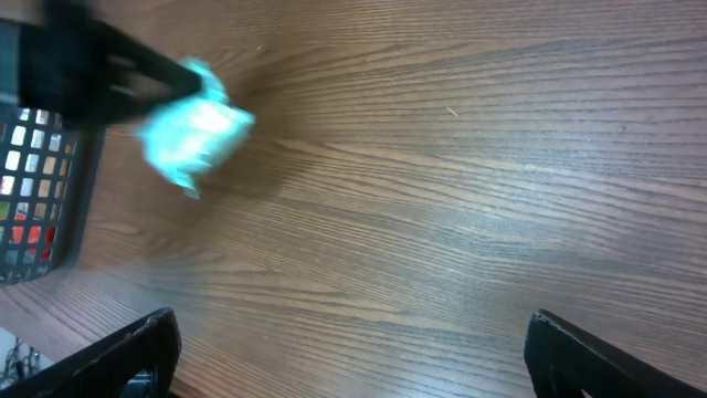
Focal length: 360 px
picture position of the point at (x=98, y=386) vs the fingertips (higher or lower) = lower
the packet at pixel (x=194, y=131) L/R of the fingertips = left
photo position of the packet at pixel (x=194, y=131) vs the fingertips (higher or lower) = higher
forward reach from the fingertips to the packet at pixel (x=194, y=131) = 9in
